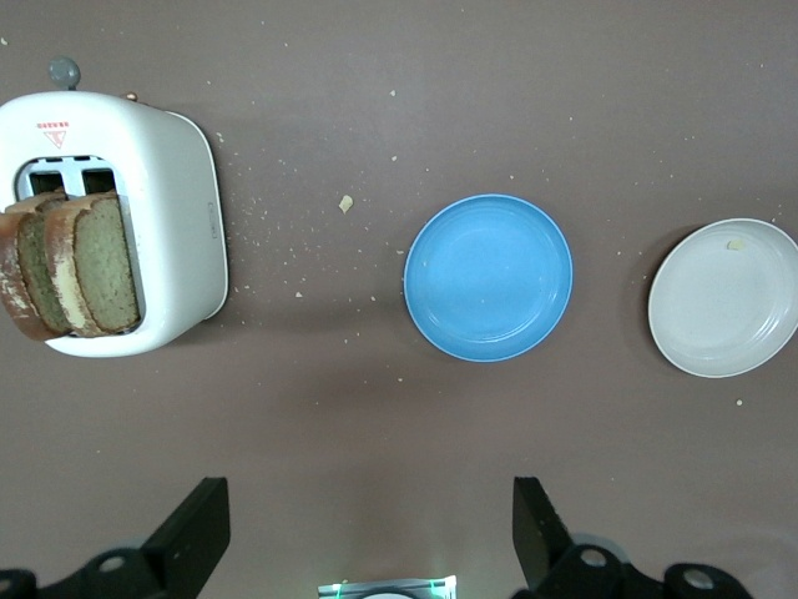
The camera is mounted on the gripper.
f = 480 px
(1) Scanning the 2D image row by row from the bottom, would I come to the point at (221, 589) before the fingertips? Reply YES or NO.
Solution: YES
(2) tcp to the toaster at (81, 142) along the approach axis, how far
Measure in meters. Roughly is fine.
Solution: roughly 0.24 meters
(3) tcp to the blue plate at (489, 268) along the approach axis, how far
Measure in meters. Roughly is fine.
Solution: roughly 0.43 meters
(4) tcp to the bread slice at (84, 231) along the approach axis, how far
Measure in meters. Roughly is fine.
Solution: roughly 0.20 meters
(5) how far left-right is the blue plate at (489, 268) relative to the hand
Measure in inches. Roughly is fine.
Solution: 4 inches right
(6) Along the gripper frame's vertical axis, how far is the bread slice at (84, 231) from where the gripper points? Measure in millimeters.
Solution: 99 millimeters up
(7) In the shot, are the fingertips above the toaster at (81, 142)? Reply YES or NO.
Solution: NO
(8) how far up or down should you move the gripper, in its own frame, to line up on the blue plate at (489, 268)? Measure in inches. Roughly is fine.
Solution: 3 inches up
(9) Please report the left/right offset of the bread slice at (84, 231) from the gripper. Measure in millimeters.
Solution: 223 millimeters left
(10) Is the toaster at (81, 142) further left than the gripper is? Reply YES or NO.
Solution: YES
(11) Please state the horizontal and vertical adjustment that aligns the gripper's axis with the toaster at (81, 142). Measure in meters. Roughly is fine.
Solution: 0.25 meters left, then 0.17 meters up
